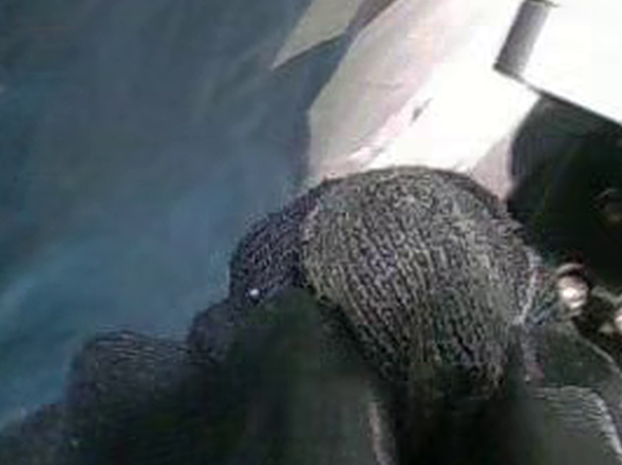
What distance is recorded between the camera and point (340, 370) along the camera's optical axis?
0.250 ft

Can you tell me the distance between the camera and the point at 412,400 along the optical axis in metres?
0.081

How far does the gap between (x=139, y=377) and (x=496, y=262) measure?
0.168 feet

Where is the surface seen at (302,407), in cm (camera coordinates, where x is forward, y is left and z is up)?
(7.1, 0.1, -1.3)

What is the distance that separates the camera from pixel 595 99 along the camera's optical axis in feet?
0.321

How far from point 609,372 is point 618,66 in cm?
3.4

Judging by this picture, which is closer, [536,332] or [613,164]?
[536,332]

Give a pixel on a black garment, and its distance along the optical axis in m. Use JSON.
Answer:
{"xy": [391, 265], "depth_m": 0.085}

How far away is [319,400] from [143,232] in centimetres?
22.0

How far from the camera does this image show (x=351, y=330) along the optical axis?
8.2 cm

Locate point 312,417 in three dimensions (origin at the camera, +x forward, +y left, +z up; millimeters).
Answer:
(70, 0, -14)

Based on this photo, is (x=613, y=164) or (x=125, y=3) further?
(x=125, y=3)

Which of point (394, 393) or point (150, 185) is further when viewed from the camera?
point (150, 185)

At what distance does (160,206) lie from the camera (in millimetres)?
289

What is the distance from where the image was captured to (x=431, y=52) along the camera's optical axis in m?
0.481

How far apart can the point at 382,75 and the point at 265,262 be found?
0.365 meters

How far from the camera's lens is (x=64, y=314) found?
26.0 cm

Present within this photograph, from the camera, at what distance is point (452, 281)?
8.4 centimetres
